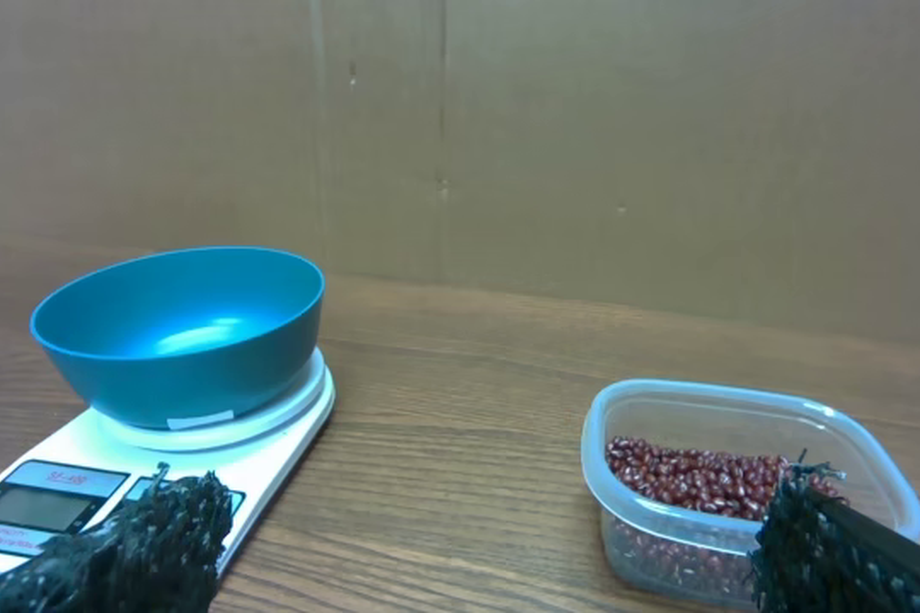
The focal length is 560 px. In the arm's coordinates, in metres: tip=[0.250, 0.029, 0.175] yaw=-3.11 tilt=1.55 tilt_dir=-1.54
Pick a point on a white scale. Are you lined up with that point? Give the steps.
White scale: at (87, 470)
Going straight down, the gripper lands: below the image
Offset right in the image ≈ -0.234 m
Offset up in the image ≈ 0.176 m
Image right, in the arm's axes = (cos(yaw), sin(yaw)) = (cos(-3.11), sin(-3.11)) = (-1.000, -0.032)
Image up, in the arm's axes = (-sin(yaw), cos(yaw)) = (0.032, -1.000)
Move = offset right * image right + offset up * image up = -0.234 * (-1.000, -0.032) + 0.176 * (0.032, -1.000) = (0.240, -0.169) m
Target = tip + move = (0.250, 0.029) + (0.240, -0.169) = (0.490, -0.140) m
Distance to move = sqrt(0.240^2 + (-0.169)^2) = 0.294 m
Lined up (within 0.02 m)? 0.294 >= 0.02, so no
